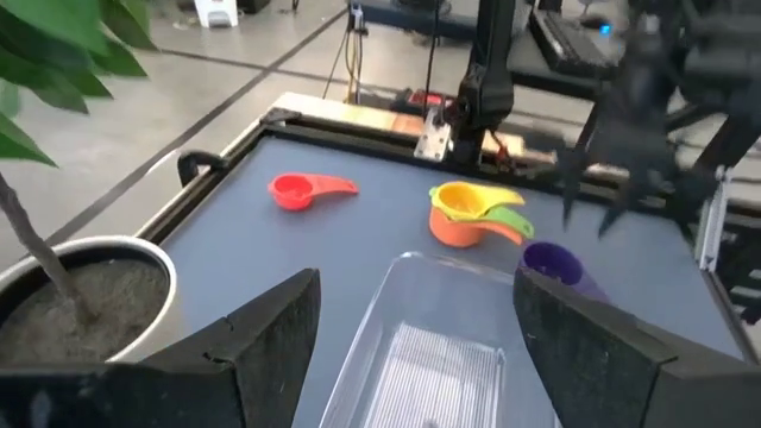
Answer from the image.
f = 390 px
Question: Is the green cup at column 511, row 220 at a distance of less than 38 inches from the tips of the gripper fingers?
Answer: Yep

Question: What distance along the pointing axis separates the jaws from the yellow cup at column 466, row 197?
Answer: 15.7 inches

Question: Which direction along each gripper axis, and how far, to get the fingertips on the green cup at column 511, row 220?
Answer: 6.0 inches right / 4.6 inches down / 14.4 inches forward

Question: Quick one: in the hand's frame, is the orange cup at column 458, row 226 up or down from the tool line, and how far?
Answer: 4.9 inches down

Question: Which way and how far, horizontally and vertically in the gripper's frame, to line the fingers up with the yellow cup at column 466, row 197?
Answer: 3.9 inches right / 3.8 inches down

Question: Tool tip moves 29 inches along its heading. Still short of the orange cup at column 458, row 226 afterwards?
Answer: Nope

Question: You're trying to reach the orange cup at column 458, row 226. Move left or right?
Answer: Right

